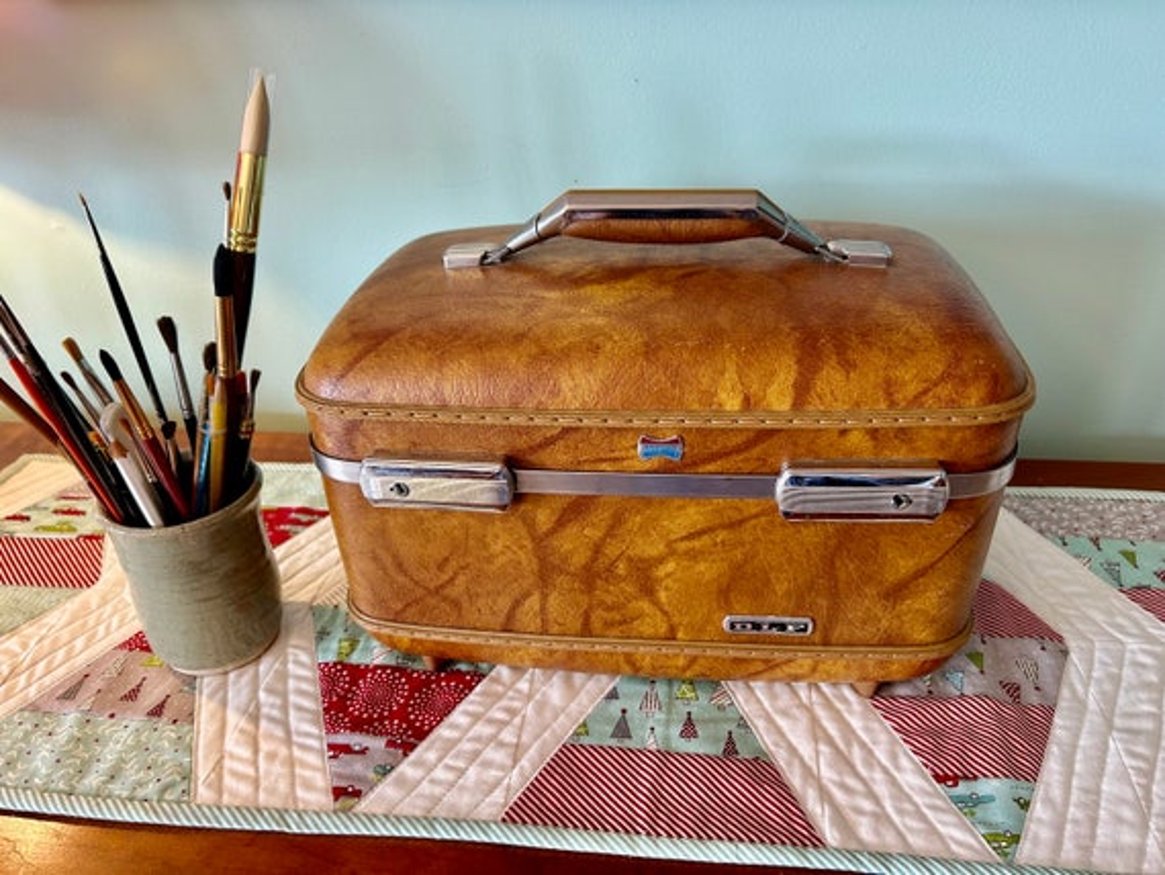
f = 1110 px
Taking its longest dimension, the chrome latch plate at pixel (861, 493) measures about 3.2 inches.
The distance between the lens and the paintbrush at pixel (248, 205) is 21.5 inches.
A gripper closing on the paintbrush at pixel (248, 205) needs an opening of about 0.6 inches.
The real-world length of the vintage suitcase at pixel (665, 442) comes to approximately 13.6 inches.
